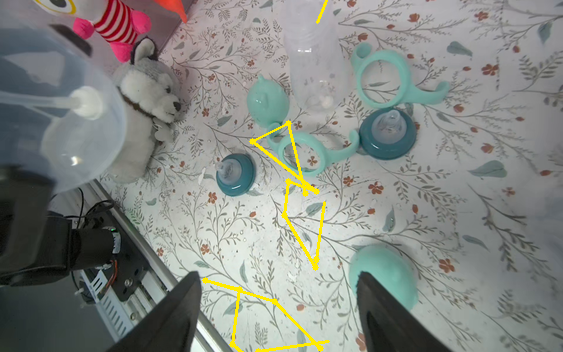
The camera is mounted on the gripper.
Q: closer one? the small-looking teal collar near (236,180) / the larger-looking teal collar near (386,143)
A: larger-looking teal collar
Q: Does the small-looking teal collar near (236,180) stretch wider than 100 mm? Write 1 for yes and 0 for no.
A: 0
